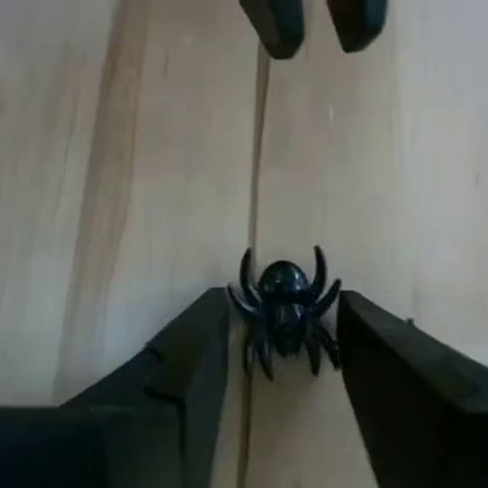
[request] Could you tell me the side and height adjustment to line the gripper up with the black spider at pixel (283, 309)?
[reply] Left 2 millimeters, then up 5 millimeters.
